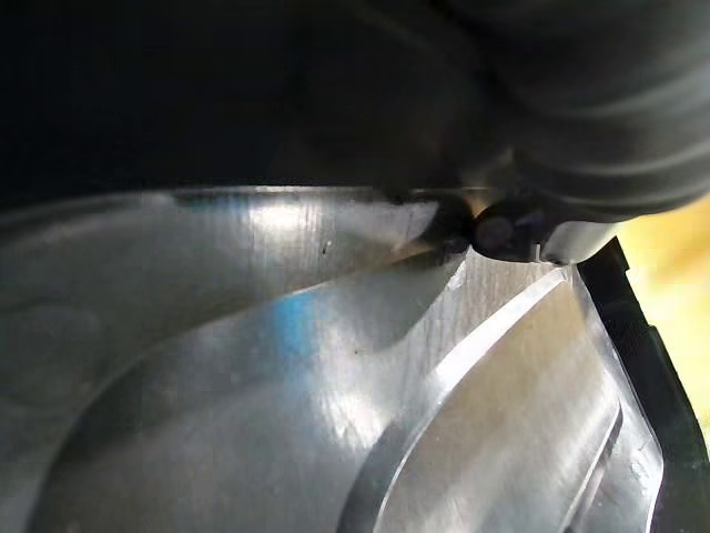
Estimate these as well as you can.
Prompt: How far from the camera would you say the spot at pixel column 554, row 258 is?
A. 0.059 m
B. 0.040 m
C. 0.087 m
D. 0.027 m
Response: C

Prompt: Which object, the spot at pixel column 246, row 416 or the spot at pixel column 20, row 112, has more distance to the camera?
A. the spot at pixel column 246, row 416
B. the spot at pixel column 20, row 112
Response: A

Prompt: In this picture, how far from the camera is the spot at pixel column 132, row 318?
A. 0.052 m
B. 0.026 m
Response: A

Prompt: Less than 0.045 m from the camera: is that where the spot at pixel column 212, row 471 is?
A. Yes
B. No
Response: B

Prompt: I want to know how far the spot at pixel column 150, row 463 is from the camera.
A. 0.052 m
B. 0.027 m
C. 0.014 m
Response: A

Prompt: Need depth of the spot at pixel column 244, row 301 from the camera.
A. 0.064 m
B. 0.040 m
C. 0.102 m
Response: A

Prompt: Give me the direct distance from the spot at pixel column 150, row 463 to the spot at pixel column 20, row 112.
A. 0.017 m
B. 0.051 m
C. 0.030 m
Response: B

